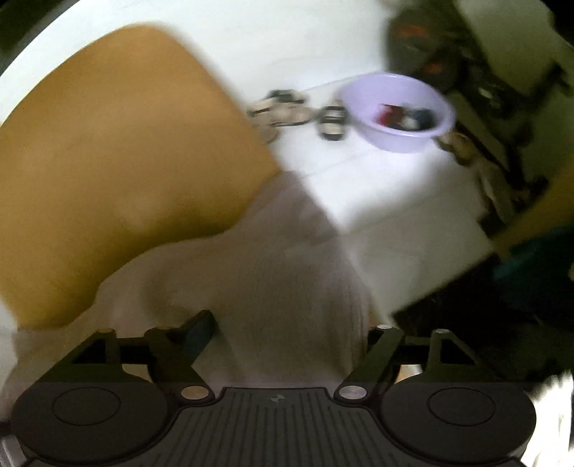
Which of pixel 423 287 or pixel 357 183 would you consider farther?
pixel 357 183

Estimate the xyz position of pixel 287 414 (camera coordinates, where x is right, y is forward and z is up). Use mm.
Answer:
(2, 50, -35)

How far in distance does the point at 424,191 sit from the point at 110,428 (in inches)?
34.55

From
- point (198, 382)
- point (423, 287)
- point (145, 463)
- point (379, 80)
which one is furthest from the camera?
point (379, 80)

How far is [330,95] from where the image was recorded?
1049 mm

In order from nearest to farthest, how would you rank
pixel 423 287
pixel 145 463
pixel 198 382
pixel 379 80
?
pixel 145 463 < pixel 198 382 < pixel 423 287 < pixel 379 80

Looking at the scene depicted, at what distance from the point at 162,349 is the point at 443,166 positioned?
93.4 centimetres

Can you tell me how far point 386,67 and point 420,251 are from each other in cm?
104.8

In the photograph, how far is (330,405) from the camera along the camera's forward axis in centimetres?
5.2

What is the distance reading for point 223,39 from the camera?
80.8cm

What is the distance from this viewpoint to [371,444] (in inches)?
1.57

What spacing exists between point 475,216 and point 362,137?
474 millimetres

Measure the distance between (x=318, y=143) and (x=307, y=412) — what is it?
3.165 ft

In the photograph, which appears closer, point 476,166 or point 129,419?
point 129,419

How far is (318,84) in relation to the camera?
3.688 ft

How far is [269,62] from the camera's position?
3.159 feet

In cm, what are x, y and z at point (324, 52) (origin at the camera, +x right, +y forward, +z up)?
(22.0, 96.1, 88.9)

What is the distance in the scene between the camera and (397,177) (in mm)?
778

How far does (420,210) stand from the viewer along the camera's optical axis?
0.709m

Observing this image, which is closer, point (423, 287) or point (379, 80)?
point (423, 287)

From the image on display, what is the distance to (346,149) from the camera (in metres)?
0.871

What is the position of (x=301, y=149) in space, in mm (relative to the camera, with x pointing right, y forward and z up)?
(93, 918, 361)

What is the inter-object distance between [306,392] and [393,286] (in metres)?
0.692
